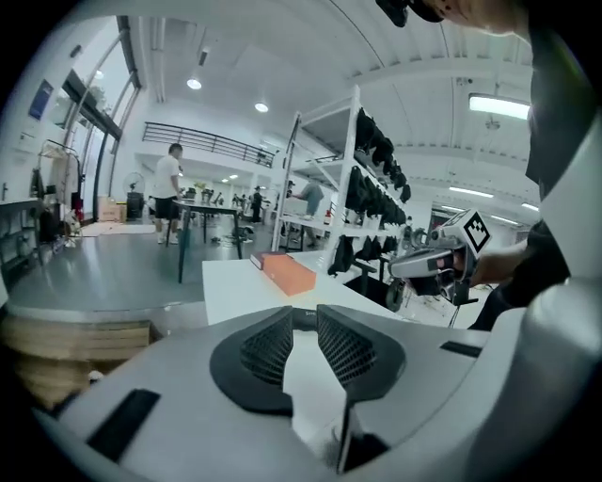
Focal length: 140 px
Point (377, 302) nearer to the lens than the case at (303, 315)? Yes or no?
no

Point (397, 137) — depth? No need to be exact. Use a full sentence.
The z-distance from the camera to point (397, 137) is 85 in.

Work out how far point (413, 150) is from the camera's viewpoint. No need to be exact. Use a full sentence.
Point (413, 150) lies at roughly 91 in from the camera.

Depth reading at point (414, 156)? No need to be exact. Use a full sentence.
In this image, the depth of point (414, 156) is roughly 100 in.

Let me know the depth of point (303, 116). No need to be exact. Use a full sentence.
From the viewpoint of this photo, point (303, 116) is 40 in away.

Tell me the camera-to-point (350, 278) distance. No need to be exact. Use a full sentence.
The depth of point (350, 278) is 44 in.

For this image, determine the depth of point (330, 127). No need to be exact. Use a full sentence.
The camera sees point (330, 127) at a depth of 40 in.

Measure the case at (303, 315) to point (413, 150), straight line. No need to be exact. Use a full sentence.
Going straight from the case at (303, 315) to point (413, 150) covers 148 in.

